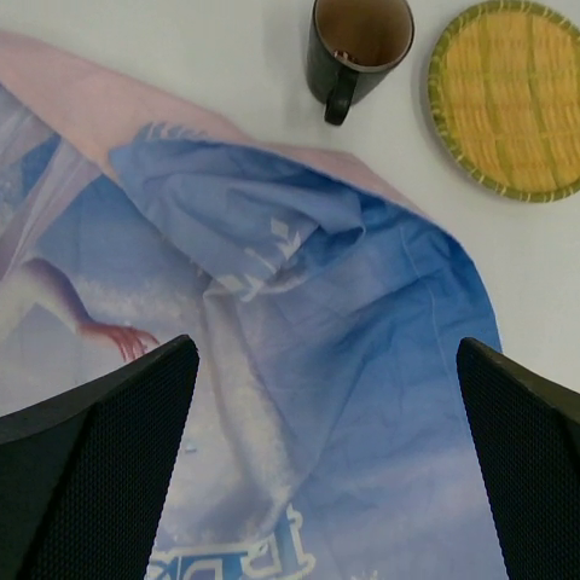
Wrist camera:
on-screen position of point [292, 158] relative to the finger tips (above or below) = above
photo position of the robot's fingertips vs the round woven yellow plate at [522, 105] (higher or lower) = lower
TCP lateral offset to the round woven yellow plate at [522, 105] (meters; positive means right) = 0.165
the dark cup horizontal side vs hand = right
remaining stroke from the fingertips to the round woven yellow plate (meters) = 0.301
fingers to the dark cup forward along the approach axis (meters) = 0.282
